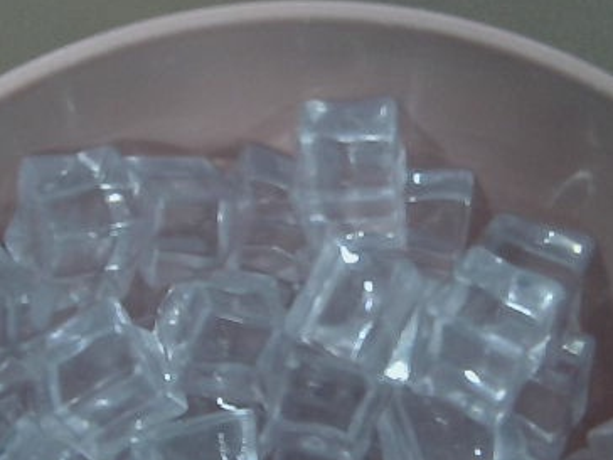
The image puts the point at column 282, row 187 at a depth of 16 centimeters.
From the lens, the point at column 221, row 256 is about 16 centimeters away.
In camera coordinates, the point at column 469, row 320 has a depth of 16 centimeters.
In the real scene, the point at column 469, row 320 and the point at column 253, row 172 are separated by 5 centimeters, point to point.
